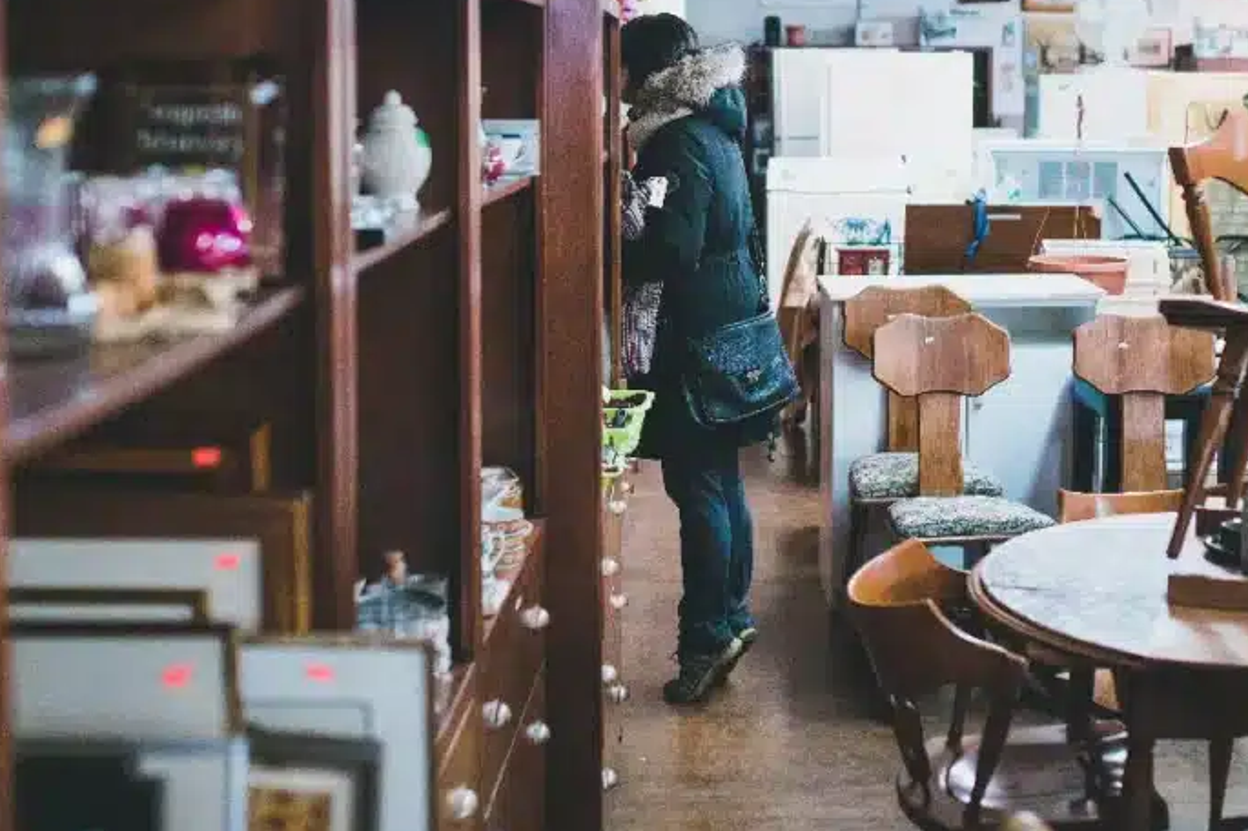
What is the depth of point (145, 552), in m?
1.435
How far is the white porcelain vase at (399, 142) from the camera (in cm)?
191.6
